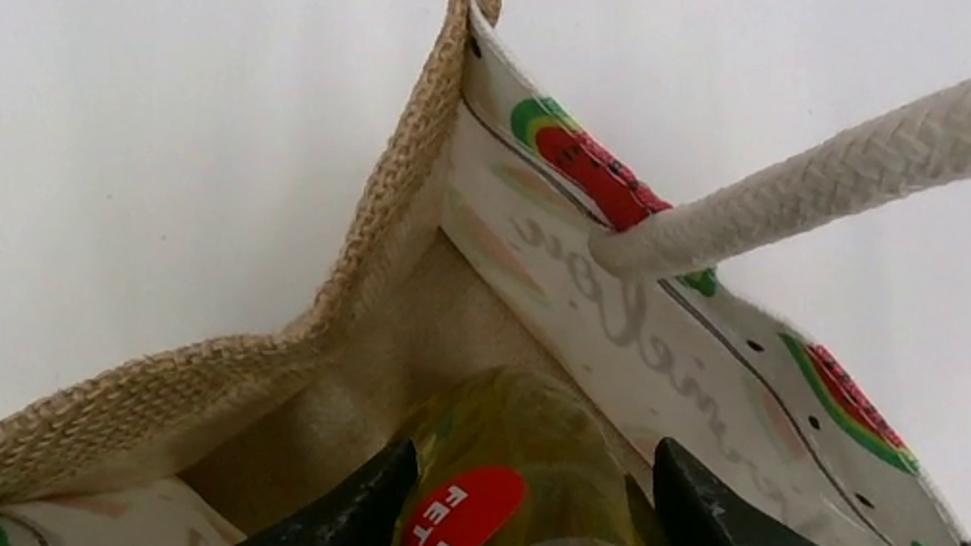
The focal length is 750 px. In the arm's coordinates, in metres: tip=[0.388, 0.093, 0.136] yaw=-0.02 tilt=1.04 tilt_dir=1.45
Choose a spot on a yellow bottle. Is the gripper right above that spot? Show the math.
Yellow bottle: pixel (518, 472)
Spot straight below the gripper: (478, 459)
Gap right in the image ≈ -0.008 m, after correcting for the viewing angle (in raw pixels, the point is right of the landing spot)
Gap up in the image ≈ -0.003 m
Image right, in the arm's axes = (cos(yaw), sin(yaw)) = (cos(-0.02), sin(-0.02)) = (1.000, -0.020)
Image up, in the arm's axes = (-sin(yaw), cos(yaw)) = (0.020, 1.000)
Move = gap right × image right + gap up × image up = -0.008 × (1.000, -0.020) + (-0.003) × (0.020, 1.000) = (-0.008, -0.003) m
New position = tip + move = (0.388, 0.093) + (-0.008, -0.003) = (0.380, 0.090) m
Distance to move = √((-0.008)² + (-0.003)²) = 0.009 m
Lined up (within 0.02 m)? 0.009 < 0.02, so yes
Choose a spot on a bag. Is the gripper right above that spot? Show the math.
Bag: pixel (228, 391)
Spot straight below the gripper: (478, 459)
Gap right in the image ≈ -0.057 m
Gap up in the image ≈ 0.010 m
Image right, in the arm's axes = (cos(yaw), sin(yaw)) = (cos(-0.02), sin(-0.02)) = (1.000, -0.020)
Image up, in the arm's axes = (-sin(yaw), cos(yaw)) = (0.020, 1.000)
Move = gap right × image right + gap up × image up = -0.057 × (1.000, -0.020) + 0.010 × (0.020, 1.000) = (-0.057, 0.011) m
New position = tip + move = (0.388, 0.093) + (-0.057, 0.011) = (0.331, 0.104) m
Distance to move = √((-0.057)² + 0.011²) = 0.058 m
Lined up (within 0.02 m)? 0.058 ≥ 0.02, so no
